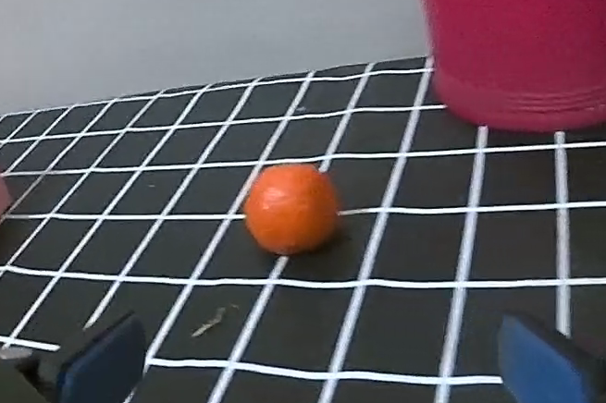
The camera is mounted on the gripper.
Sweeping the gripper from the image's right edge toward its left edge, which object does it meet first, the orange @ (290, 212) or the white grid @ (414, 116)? the white grid
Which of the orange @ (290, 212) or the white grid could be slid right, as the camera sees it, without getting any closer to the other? the white grid
